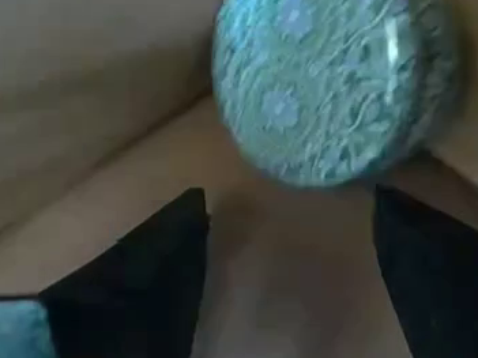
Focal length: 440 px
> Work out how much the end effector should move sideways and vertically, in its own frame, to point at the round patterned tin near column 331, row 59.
Shift 0.8 centimetres to the right and 3.6 centimetres up.
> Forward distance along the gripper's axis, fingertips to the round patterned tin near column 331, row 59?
About 1.3 centimetres along the axis.
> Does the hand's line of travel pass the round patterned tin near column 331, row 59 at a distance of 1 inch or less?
No.
